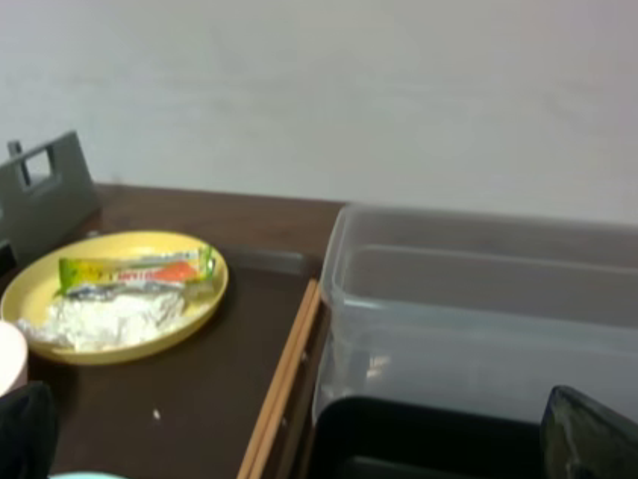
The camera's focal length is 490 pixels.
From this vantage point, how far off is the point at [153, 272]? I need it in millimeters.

About 412 millimeters from the camera.

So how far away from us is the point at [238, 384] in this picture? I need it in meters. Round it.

0.34 meters.

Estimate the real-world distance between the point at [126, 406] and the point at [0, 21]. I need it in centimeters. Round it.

Roughly 54 centimeters.

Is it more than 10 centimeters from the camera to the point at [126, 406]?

Yes.

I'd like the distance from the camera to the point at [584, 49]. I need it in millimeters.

Maybe 508 millimeters.

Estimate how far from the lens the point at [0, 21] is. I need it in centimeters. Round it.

It's about 59 centimeters away.

